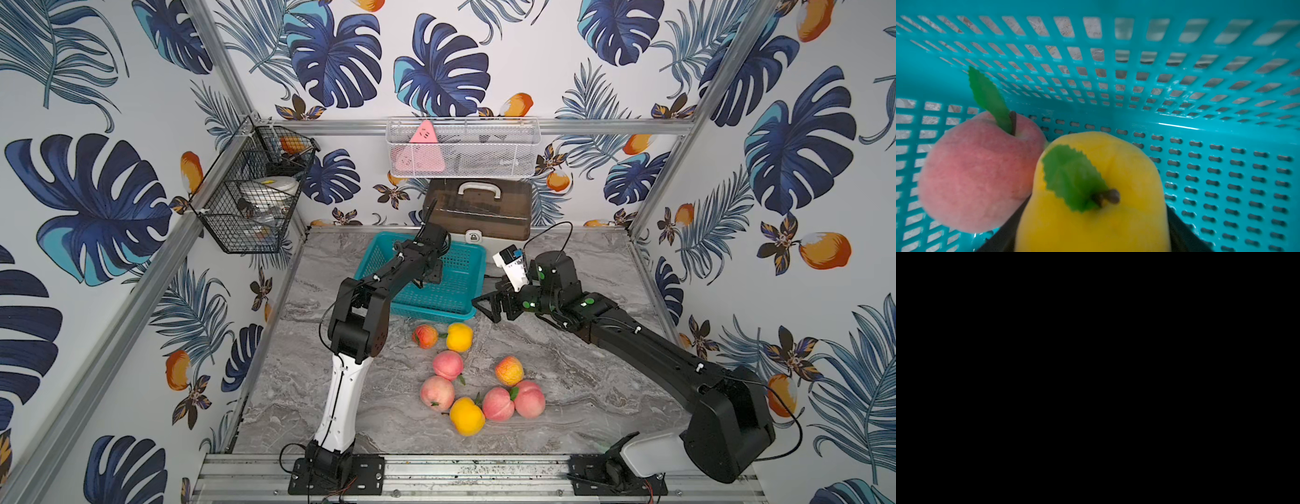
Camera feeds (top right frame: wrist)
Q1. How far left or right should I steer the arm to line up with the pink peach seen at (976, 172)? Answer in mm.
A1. Roughly 63 mm to the left for the pink peach seen at (976, 172).

